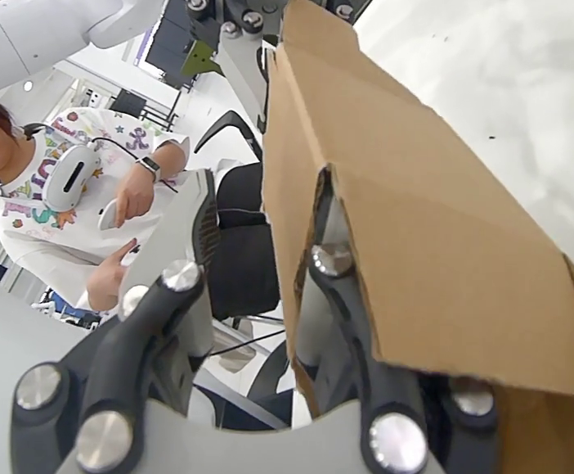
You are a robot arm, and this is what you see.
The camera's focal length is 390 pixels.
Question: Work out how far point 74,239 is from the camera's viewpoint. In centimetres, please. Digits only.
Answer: 82.5

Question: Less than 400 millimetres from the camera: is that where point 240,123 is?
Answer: no

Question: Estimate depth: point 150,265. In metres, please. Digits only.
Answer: 0.094

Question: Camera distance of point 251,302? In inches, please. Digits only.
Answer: 33.2

